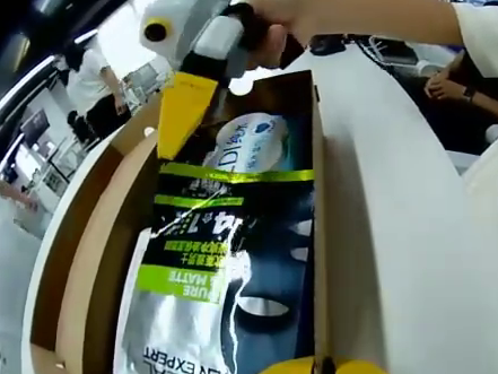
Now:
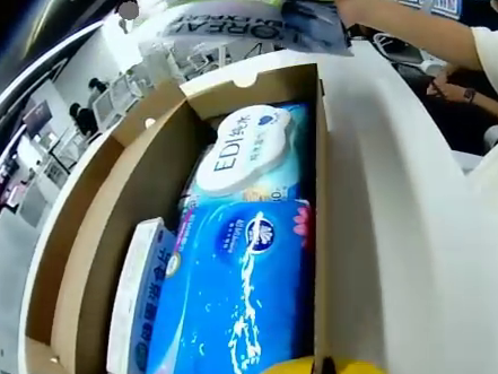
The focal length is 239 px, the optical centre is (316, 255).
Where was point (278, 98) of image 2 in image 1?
[274, 105]
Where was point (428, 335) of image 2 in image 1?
[428, 333]
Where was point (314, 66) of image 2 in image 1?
[308, 72]
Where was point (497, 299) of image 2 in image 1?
[495, 297]
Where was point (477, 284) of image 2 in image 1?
[475, 282]
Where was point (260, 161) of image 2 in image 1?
[258, 167]
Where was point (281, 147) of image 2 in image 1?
[278, 154]
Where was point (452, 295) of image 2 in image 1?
[450, 293]
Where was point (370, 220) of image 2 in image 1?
[368, 223]
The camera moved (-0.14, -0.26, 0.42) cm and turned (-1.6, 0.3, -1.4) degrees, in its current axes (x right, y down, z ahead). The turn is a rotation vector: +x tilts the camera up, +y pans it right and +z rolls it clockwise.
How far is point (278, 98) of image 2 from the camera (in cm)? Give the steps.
Match in image 1: (274, 105)
Lens distortion: too large to triangulate
Depth ~ 21.0 cm
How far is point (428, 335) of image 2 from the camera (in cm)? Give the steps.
Match in image 1: (428, 333)
Lens distortion: too large to triangulate
Depth ~ 14.9 cm
